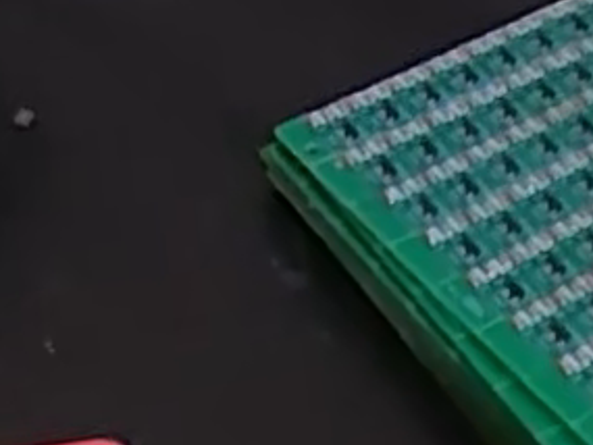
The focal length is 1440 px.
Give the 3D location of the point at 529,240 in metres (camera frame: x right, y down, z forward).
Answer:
(0.035, 0.003, 0.212)

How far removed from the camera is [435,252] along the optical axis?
0.208 m

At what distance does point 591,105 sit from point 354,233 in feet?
0.155

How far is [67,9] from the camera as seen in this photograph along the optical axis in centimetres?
30.4

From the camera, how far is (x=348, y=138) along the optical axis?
223mm

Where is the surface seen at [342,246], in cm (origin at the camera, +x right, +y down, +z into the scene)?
(0.7, 0.4, 21.9)

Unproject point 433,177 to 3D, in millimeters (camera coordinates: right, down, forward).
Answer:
(21, -7, 219)

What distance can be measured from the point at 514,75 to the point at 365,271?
44mm

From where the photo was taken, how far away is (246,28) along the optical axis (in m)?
0.315

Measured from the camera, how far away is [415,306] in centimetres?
20.8

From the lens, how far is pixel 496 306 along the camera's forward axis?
20.2cm

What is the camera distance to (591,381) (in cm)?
19.5

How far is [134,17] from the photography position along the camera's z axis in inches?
12.29

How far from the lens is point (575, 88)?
234mm
